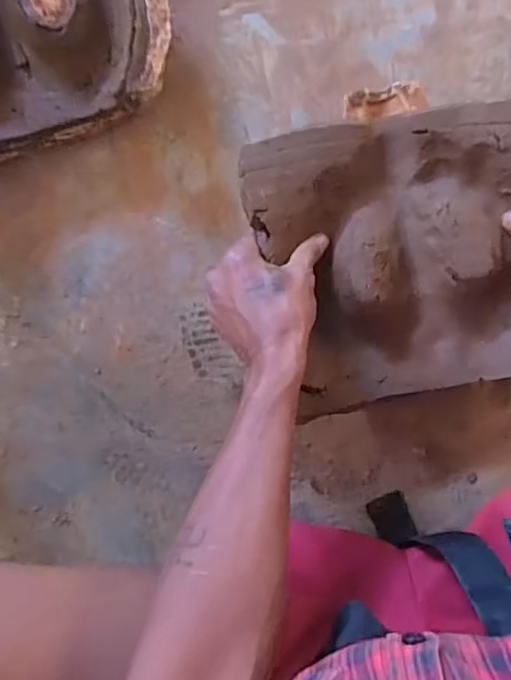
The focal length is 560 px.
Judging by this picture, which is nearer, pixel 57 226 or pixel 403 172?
pixel 403 172

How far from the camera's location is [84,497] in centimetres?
59.1

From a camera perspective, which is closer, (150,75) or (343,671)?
(343,671)

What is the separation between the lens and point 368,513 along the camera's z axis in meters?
0.574

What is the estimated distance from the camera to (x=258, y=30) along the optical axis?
0.518 meters

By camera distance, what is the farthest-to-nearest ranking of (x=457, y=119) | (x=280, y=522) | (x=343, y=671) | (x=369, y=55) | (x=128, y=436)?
(x=128, y=436)
(x=369, y=55)
(x=457, y=119)
(x=280, y=522)
(x=343, y=671)

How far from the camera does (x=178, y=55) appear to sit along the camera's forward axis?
1.718 ft

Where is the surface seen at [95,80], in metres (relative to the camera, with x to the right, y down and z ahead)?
(-0.139, -0.231, 0.498)

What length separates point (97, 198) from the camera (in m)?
0.548

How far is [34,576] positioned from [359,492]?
0.317m

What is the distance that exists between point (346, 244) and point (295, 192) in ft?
0.222

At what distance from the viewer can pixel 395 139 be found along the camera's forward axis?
47.9 centimetres

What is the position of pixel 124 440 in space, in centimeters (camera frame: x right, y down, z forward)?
(-12.7, 9.9, 57.8)

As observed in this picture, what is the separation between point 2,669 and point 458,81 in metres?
0.578

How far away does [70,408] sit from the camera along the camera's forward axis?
57.9cm

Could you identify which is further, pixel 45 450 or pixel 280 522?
pixel 45 450

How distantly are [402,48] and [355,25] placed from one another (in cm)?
5.0

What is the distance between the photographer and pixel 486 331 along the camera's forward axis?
0.494 m

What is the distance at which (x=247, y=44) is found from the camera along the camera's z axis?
1.707 ft

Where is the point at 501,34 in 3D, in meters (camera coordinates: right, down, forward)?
(0.235, -0.291, 0.502)

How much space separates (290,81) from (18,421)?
16.81 inches

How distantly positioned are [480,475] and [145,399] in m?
0.347

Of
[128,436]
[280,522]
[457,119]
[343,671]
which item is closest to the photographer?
[343,671]
